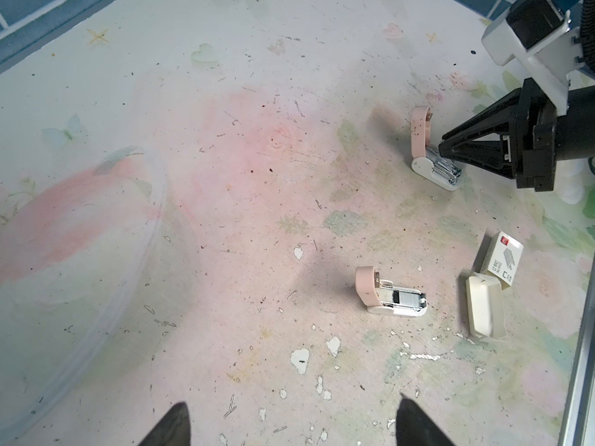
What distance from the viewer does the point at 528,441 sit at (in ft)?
0.925

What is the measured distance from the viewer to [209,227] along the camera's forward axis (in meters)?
0.314

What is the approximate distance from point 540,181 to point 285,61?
1.091 feet

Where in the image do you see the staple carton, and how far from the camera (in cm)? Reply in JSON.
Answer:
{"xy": [503, 260], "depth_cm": 33.8}

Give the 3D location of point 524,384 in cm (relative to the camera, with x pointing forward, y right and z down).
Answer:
(30.3, 23.3, 15.5)

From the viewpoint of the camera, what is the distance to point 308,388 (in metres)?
0.268

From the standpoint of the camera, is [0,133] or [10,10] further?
[10,10]

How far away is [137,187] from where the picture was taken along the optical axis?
31.9 cm

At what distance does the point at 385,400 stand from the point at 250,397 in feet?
0.415

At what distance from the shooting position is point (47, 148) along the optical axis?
322 mm

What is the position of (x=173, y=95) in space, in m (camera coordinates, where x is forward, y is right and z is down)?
(0.375, -0.155, -0.146)

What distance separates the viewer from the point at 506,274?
33.1 centimetres

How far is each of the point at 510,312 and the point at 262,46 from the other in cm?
44.6

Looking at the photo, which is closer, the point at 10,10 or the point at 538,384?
the point at 538,384

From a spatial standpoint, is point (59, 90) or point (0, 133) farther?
point (59, 90)

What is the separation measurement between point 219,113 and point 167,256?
180 millimetres

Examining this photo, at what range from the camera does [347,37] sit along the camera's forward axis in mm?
471

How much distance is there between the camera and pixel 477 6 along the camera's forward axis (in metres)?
0.594
